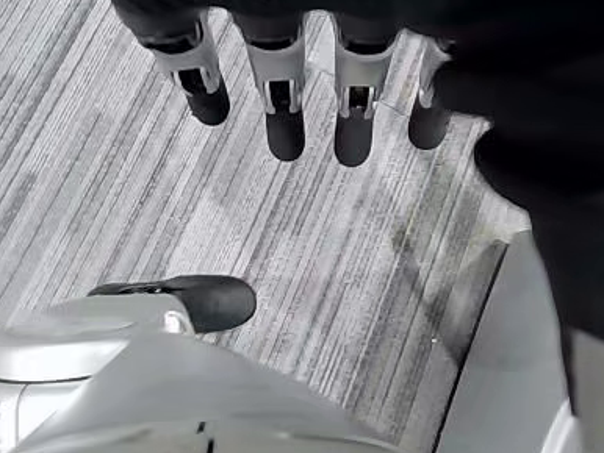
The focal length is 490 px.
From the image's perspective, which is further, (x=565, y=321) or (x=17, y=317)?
(x=17, y=317)

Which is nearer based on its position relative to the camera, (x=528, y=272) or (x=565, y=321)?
(x=565, y=321)

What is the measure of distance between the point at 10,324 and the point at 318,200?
356 mm

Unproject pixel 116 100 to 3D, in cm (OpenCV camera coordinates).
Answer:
(-20.6, -14.1, 56.2)

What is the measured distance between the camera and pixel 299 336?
59.1 centimetres

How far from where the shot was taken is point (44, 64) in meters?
0.548

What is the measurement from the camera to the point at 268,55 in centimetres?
13.9

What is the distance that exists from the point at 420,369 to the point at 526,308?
16.1 cm

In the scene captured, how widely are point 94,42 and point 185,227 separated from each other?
0.748 feet

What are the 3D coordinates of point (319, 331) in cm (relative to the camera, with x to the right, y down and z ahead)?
(2.3, 13.0, 59.8)

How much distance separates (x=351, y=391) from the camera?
0.601m

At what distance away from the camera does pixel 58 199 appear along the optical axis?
541 mm

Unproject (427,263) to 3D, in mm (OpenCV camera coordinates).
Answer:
(168, 50, 641)

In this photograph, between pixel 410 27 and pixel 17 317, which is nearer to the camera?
pixel 410 27

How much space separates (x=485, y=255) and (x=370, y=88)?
1.856 ft

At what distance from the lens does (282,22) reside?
0.108 meters

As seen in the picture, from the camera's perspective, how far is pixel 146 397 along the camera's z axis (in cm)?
19.7

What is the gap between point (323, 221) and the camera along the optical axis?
0.609 m

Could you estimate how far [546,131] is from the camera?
0.060 metres

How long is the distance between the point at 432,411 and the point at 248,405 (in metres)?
0.510

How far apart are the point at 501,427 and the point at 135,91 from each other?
21.22 inches
